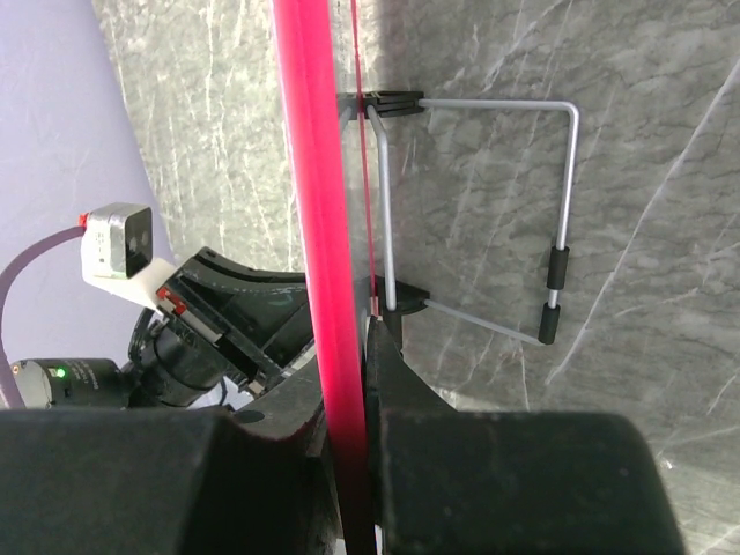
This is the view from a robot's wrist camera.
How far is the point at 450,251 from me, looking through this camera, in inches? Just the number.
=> 13.1
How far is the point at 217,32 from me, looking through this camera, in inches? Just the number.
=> 16.7
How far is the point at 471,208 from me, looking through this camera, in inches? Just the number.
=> 12.1
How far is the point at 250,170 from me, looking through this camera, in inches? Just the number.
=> 18.6
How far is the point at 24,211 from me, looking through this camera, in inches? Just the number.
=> 23.4
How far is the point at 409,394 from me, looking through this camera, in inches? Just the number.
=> 3.4
